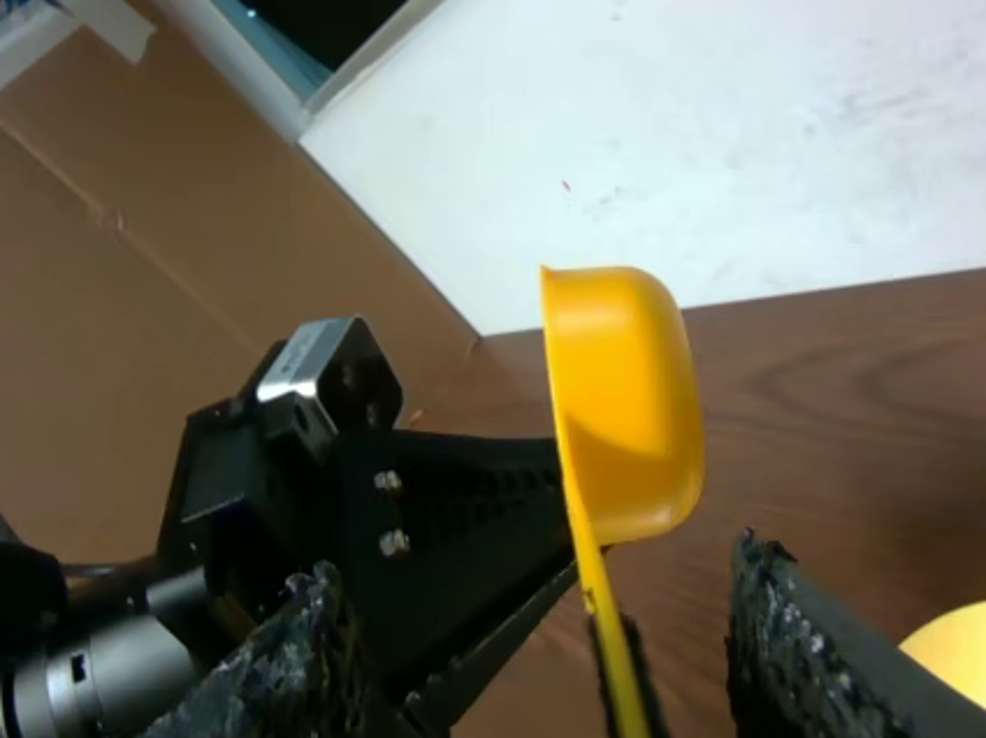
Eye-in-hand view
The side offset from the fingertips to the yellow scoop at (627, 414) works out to 22 mm to the right.
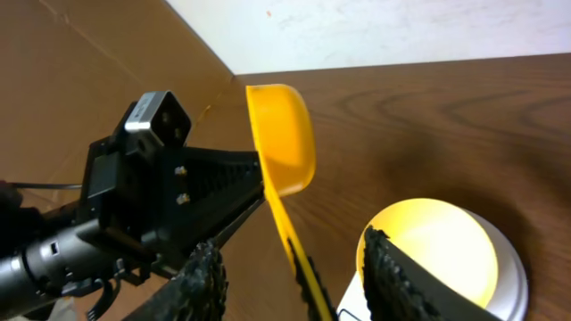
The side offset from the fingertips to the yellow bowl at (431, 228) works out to 154 mm to the right.
